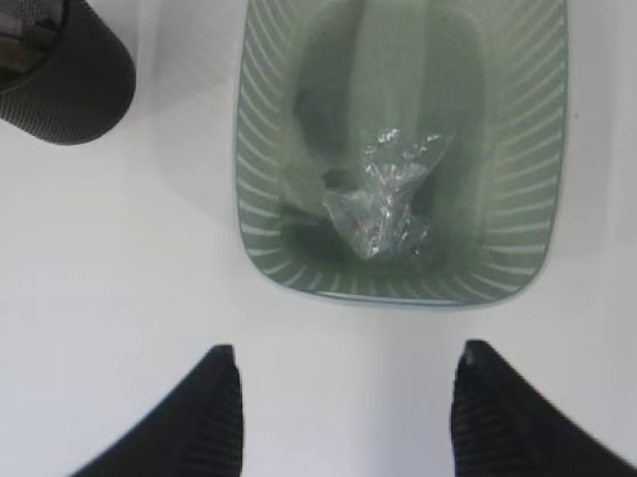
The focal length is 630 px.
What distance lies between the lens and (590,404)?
36.4 centimetres

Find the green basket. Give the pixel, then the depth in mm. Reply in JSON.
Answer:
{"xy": [272, 150], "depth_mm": 362}

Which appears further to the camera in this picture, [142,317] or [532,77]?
[142,317]

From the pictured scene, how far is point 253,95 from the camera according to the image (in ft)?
1.051

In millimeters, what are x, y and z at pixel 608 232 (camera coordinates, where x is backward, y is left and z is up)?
(-372, -174, 3)

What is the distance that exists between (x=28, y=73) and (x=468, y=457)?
0.264m

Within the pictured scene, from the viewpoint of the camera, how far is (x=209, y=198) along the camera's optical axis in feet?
1.258

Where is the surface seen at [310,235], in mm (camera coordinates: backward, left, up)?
(-376, 5, 2)

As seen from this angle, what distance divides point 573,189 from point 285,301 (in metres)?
0.187

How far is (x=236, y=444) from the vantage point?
11.3cm

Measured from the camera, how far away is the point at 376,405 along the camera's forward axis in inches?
14.54

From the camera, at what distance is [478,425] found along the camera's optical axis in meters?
0.100

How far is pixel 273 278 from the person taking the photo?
294 mm

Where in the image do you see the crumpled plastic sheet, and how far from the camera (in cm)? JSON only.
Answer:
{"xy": [383, 194], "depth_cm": 34.3}

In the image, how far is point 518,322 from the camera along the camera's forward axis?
370 mm

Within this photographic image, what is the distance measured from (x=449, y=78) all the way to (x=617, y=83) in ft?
0.338

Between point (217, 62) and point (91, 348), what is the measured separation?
0.613ft

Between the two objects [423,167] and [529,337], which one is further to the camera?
[529,337]

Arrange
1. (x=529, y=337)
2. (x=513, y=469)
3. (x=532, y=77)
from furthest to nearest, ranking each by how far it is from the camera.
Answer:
(x=529, y=337) → (x=532, y=77) → (x=513, y=469)
